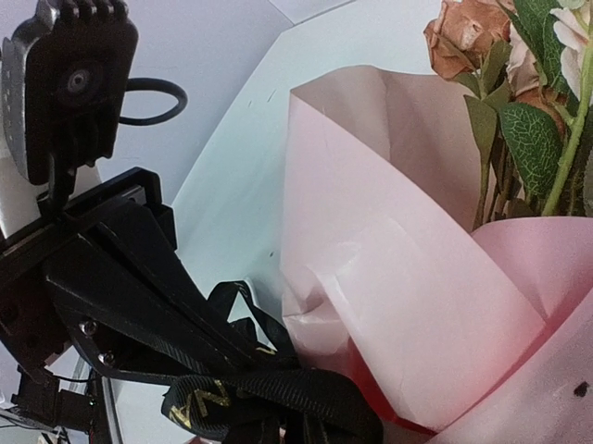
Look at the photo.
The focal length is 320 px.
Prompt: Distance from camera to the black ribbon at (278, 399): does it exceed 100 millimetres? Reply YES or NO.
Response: NO

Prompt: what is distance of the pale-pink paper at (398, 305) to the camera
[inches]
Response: roughly 2.7 inches

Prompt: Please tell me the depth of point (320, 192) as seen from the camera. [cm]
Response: roughly 8.7 centimetres

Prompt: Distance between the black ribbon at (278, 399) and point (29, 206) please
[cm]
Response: roughly 10.8 centimetres

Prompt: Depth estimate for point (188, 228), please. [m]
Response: roughly 0.429 metres

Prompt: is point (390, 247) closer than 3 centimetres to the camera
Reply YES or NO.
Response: NO

